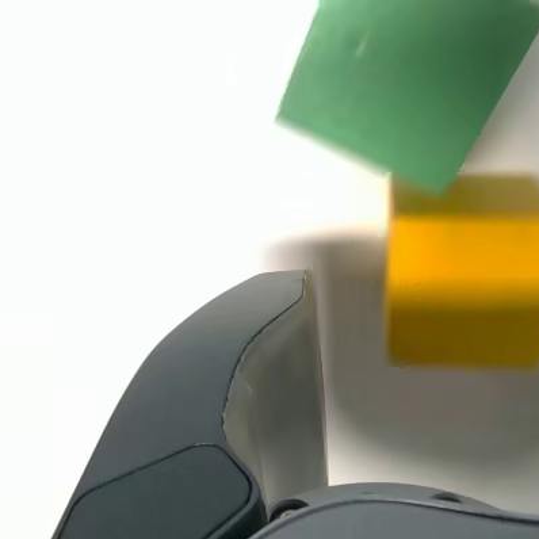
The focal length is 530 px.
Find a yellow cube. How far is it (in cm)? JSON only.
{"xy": [478, 289], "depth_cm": 12.4}
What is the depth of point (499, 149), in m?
0.147
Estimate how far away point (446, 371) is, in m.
0.186
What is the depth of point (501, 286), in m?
0.123
